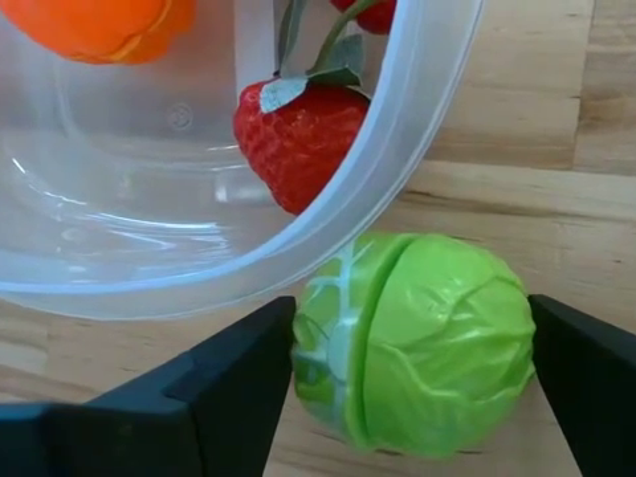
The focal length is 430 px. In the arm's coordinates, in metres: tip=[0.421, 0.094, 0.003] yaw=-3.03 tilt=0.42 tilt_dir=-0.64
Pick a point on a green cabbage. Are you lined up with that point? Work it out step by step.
Green cabbage: pixel (411, 341)
Spot straight below the gripper: (418, 315)
Offset right in the picture ≈ 0.004 m
Offset up in the picture ≈ 0.003 m
Picture right, in the arm's axes = (cos(yaw), sin(yaw)) = (cos(-3.03), sin(-3.03)) = (-0.994, -0.111)
Picture up, in the arm's axes = (-sin(yaw), cos(yaw)) = (0.111, -0.994)
Move = offset right × picture right + offset up × picture up = 0.004 × (-0.994, -0.111) + 0.003 × (0.111, -0.994) = (-0.004, -0.003) m
New position = tip + move = (0.421, 0.094) + (-0.004, -0.003) = (0.417, 0.091) m
Length of the move = √((-0.004)² + (-0.003)²) = 0.005 m
Lined up (within 0.02 m)? 0.005 < 0.02, so yes
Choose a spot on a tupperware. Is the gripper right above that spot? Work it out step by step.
Tupperware: pixel (143, 265)
Spot straight below the gripper: (418, 315)
Offset right in the picture ≈ -0.091 m
Offset up in the picture ≈ 0.008 m
Picture right, in the arm's axes = (cos(yaw), sin(yaw)) = (cos(-3.03), sin(-3.03)) = (-0.994, -0.111)
Picture up, in the arm's axes = (-sin(yaw), cos(yaw)) = (0.111, -0.994)
Move = offset right × picture right + offset up × picture up = -0.091 × (-0.994, -0.111) + 0.008 × (0.111, -0.994) = (0.091, 0.002) m
New position = tip + move = (0.421, 0.094) + (0.091, 0.002) = (0.512, 0.096) m
Length of the move = √(0.091² + 0.002²) = 0.091 m
Lined up (within 0.02 m)? 0.091 ≥ 0.02, so no
